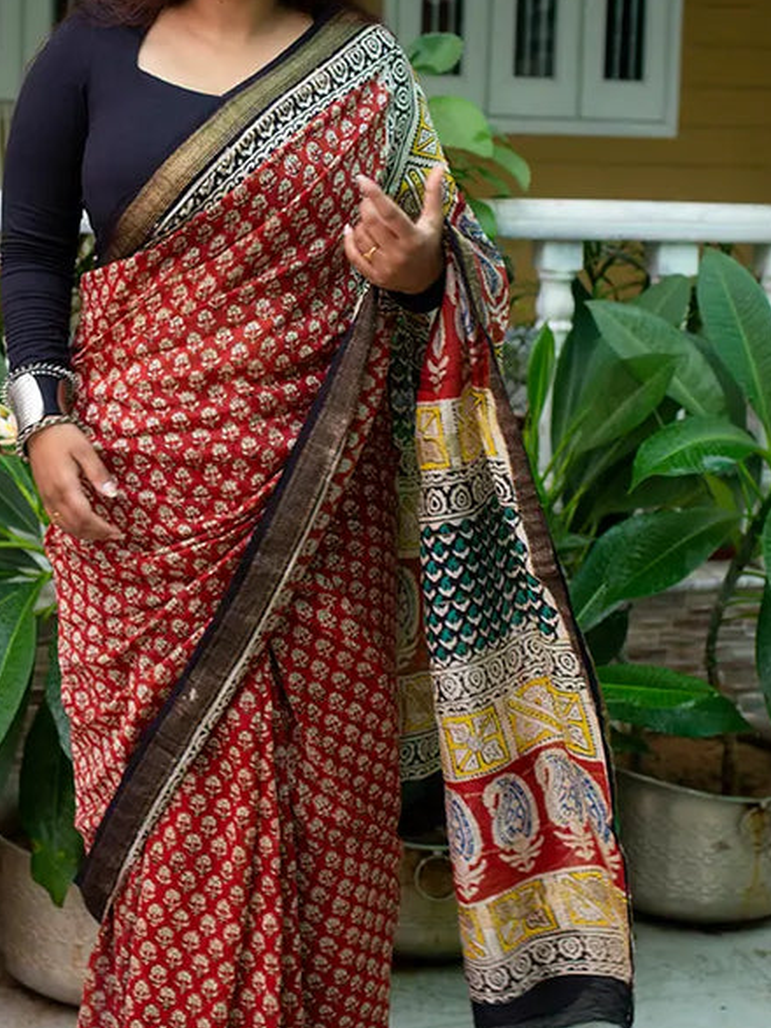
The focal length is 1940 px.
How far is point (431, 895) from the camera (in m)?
3.021
